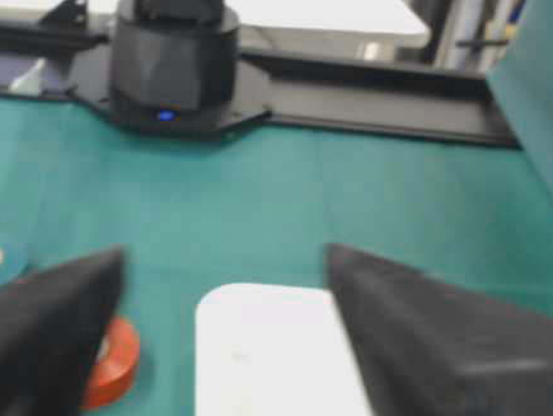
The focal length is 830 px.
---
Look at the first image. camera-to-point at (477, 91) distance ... 40 inches.
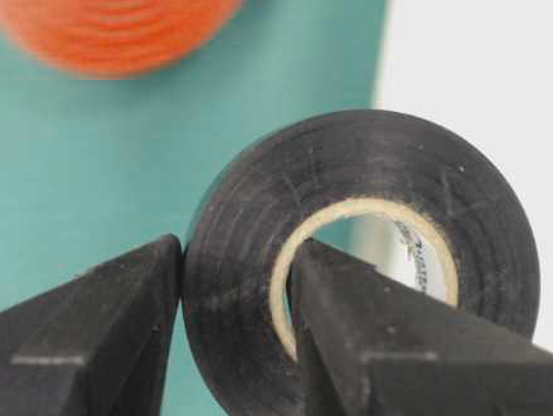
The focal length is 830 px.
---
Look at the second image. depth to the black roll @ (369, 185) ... 6 inches.
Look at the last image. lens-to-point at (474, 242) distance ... 6 inches.
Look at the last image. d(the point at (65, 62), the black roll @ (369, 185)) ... 4 inches.
